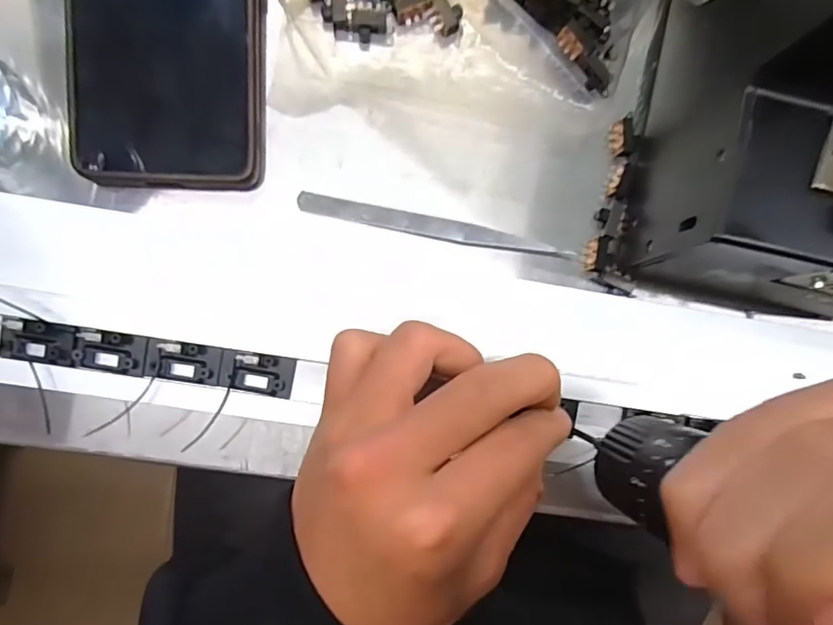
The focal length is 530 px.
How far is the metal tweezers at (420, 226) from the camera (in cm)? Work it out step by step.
Edges: (296, 200), (575, 256)
Real size across the line of sight ~ 13.3 cm
Size in pixels = sqrt((575 - 296)**2 + (256 - 200)**2) = 285 px
Distance = focal length * real size / size in pixels = 530 * 13.3 / 285 = 24.7 cm
